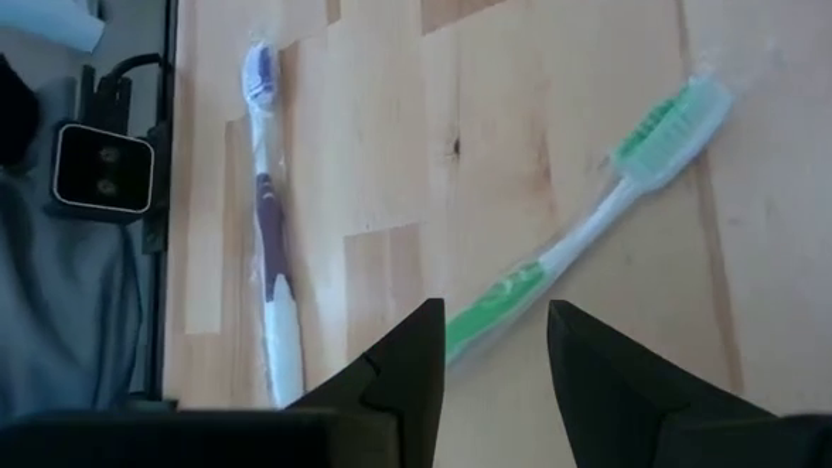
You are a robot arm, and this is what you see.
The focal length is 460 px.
In terms of distance from the viewer, the purple handle located at <269, 211> is, compared with the toothbrush located at <677, 129>, farther.
If the robot picked up the purple handle located at <269, 211>, it would carry it to the toothbrush located at <677, 129> by moving it to the right in the frame.
Vertical direction of the toothbrush located at <677, 129> from the purple handle located at <269, 211> in the frame: up
